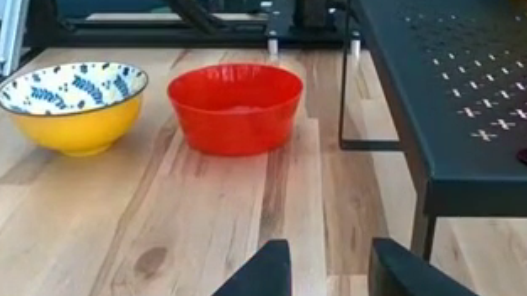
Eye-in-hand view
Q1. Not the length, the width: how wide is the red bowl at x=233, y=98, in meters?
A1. Around 0.100 m

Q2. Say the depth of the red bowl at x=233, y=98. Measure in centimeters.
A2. Around 53.6 cm

